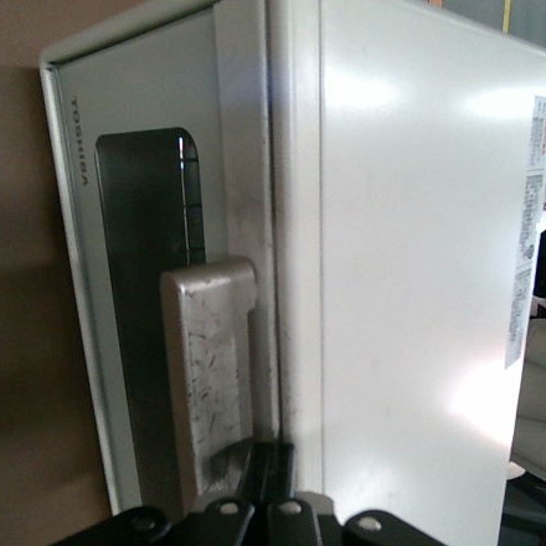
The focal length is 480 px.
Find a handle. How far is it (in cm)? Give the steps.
Location: (210, 359)
Opposite edges: (171, 388), (251, 381)
Size in the image = √((251 - 171)² + (388 - 381)²) = 80 px
Physical size ≈ 2.5 cm
Distance from the camera = focal length · physical size / size in the image = 480 · 2.5 / 80 = 15.0 cm
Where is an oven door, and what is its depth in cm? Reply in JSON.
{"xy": [142, 299], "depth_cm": 21.8}
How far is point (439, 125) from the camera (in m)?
0.177
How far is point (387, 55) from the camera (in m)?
0.148
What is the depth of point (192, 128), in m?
0.159
